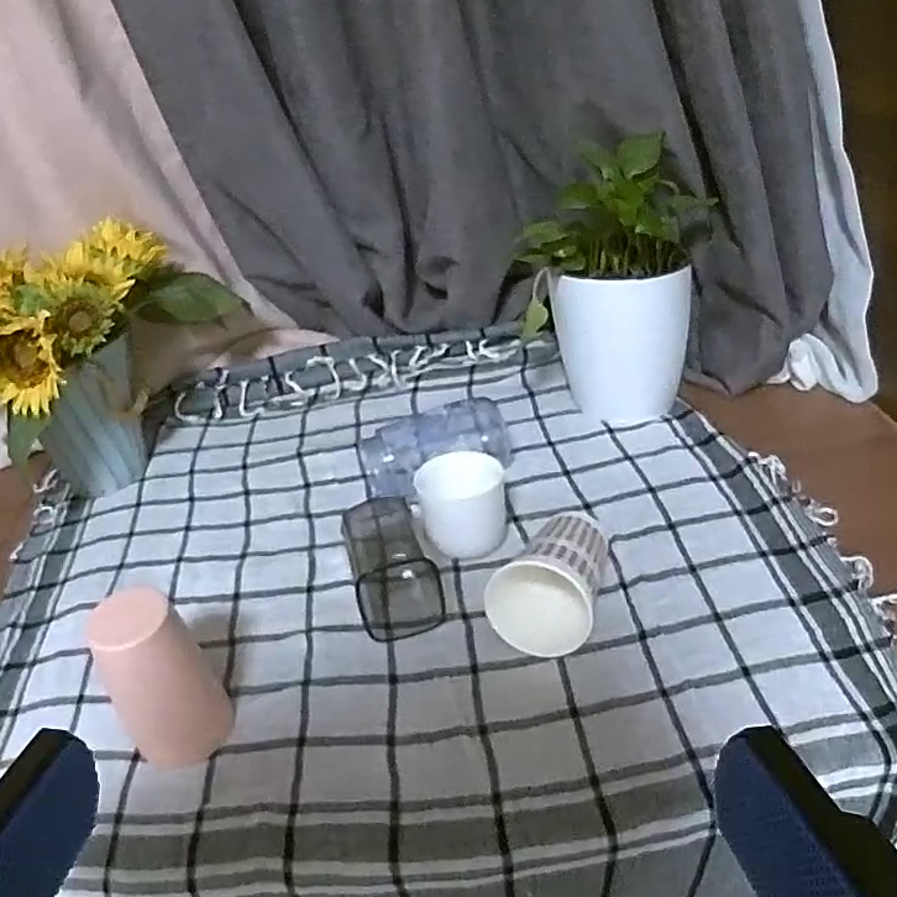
Report the depth value at the pink cup at 177,713. [inches] Tell me briefly.
Answer:
The pink cup at 177,713 appears at a camera distance of 17.7 inches.
Measure the width of the white cup at 457,489 from the image. [inches] Tell me briefly.
Answer:
For the white cup at 457,489, the width is 2.6 inches.
